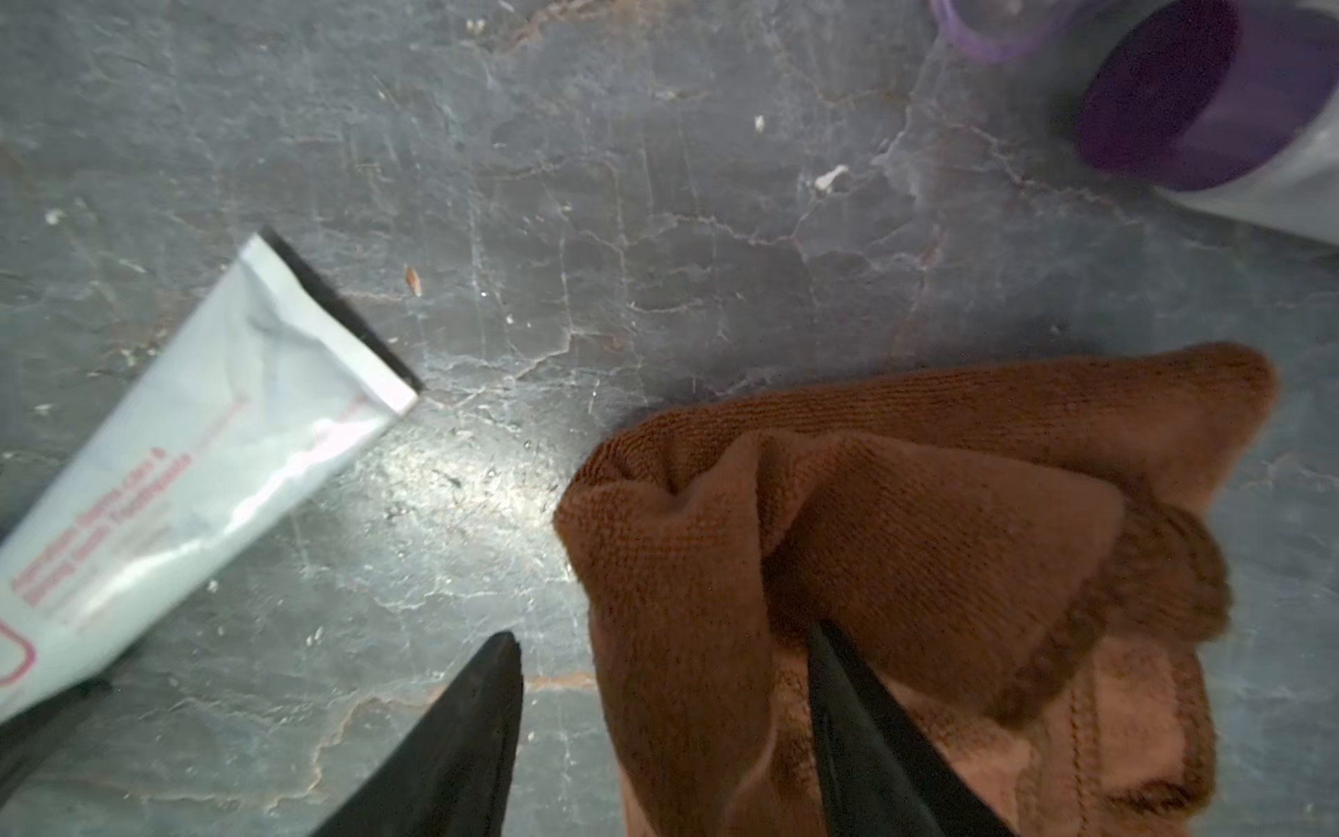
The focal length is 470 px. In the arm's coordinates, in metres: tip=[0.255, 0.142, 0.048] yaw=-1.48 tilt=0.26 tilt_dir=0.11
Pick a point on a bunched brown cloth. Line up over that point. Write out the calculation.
Bunched brown cloth: pixel (905, 536)
Spot straight below the gripper: (663, 678)
Offset right in the picture ~ 0.044 m
Offset up in the picture ~ 0.030 m
Picture right, in the arm's axes = (cos(yaw), sin(yaw)) = (cos(-1.48), sin(-1.48)) = (0.091, -0.996)
Picture up, in the arm's axes = (-sin(yaw), cos(yaw)) = (0.996, 0.091)
Move = offset right * picture right + offset up * picture up = 0.044 * (0.091, -0.996) + 0.030 * (0.996, 0.091) = (0.034, -0.041) m
Goal = tip + move = (0.255, 0.142) + (0.034, -0.041) = (0.289, 0.101) m
Distance to move = sqrt(0.034**2 + (-0.041)**2) = 0.053 m
Lined up before moving (within 0.02 m)? 0.053 >= 0.02, so no
